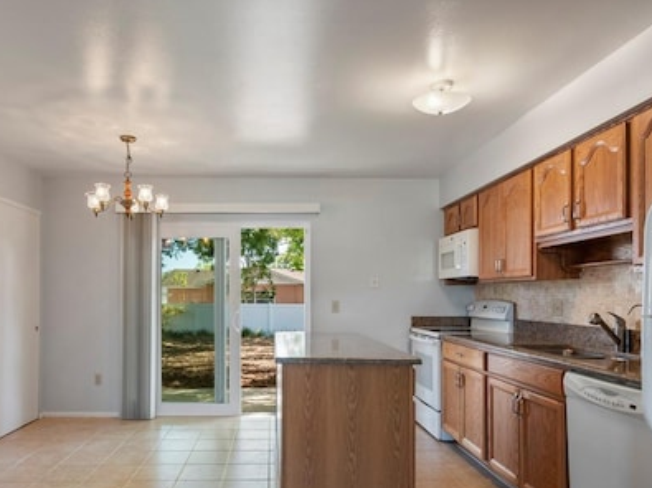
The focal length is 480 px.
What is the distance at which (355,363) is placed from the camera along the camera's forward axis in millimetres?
2236

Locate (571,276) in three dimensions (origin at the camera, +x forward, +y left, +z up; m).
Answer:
(3.35, -1.59, -0.23)

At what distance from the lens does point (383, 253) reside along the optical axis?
15.9 feet

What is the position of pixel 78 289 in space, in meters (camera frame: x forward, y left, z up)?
(4.38, 2.43, -0.44)

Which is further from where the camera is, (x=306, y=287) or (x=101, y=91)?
(x=306, y=287)

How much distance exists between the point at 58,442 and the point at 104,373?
896mm

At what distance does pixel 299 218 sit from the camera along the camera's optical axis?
475 centimetres

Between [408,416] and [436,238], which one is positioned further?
[436,238]

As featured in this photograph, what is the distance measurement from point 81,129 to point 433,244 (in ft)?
11.0

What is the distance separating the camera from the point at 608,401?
205cm

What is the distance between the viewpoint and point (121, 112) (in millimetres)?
2960

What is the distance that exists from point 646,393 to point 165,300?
3.95 metres

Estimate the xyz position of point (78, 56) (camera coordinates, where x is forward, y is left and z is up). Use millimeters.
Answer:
(2258, 1207, 907)

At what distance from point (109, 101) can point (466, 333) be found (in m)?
3.44

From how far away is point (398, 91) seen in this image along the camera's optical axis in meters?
2.85

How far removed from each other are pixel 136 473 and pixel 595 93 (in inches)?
138

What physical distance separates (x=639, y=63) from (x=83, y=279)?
14.4ft

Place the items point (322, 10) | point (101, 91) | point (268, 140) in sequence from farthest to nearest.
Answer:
1. point (268, 140)
2. point (101, 91)
3. point (322, 10)

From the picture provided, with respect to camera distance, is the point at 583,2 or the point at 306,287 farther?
the point at 306,287

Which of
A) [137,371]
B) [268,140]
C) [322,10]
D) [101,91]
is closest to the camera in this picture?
[322,10]

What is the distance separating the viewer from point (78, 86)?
2.57 m

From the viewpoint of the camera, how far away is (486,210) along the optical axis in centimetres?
401

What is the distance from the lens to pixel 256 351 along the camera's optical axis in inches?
314
